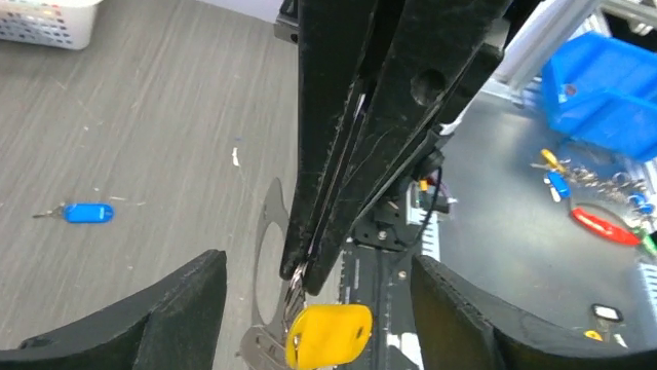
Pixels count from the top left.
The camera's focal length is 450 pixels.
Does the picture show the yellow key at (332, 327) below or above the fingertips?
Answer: Below.
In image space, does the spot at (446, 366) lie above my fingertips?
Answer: No.
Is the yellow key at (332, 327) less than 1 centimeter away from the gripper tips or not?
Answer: No.
